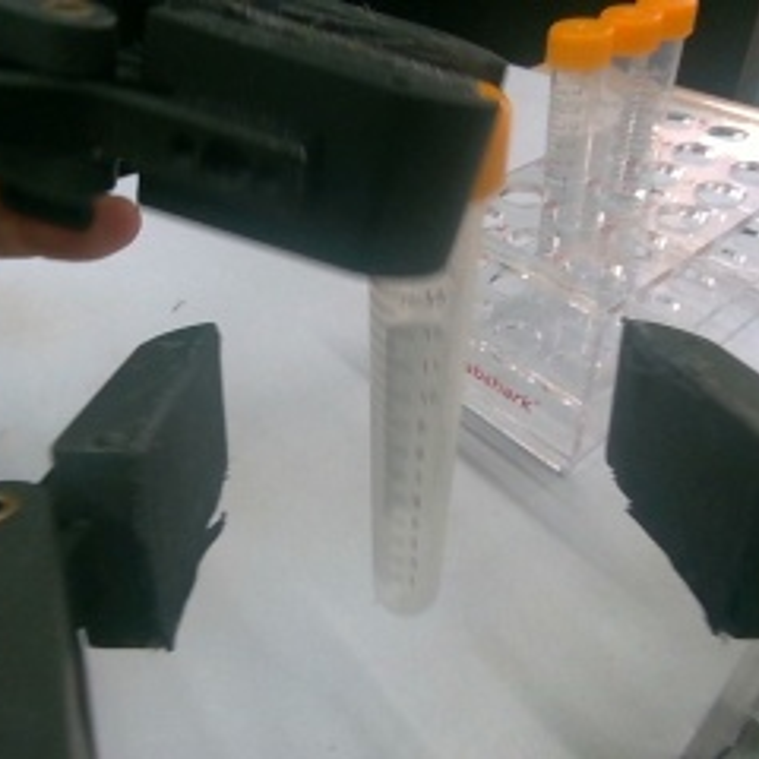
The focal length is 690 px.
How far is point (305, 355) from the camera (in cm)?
29.6
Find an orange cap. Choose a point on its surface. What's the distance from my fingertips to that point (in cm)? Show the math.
Where the fingertips would meet: at (423, 419), depth ≈ 11.2 cm
Orange cap: at (577, 36), depth ≈ 22.0 cm
Ahead = object depth - fingertip depth = 22.0 - 11.2 = 10.8 cm
Right of the fingertips ≈ 5.8 cm
Down from the fingertips ≈ -11.7 cm
Total distance = sqrt(ahead^2 + right^2 + down^2) = sqrt(10.8^2 + 5.8^2 + (-11.7)^2) = 16.9 cm
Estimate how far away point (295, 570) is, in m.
0.217
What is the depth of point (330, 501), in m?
0.237
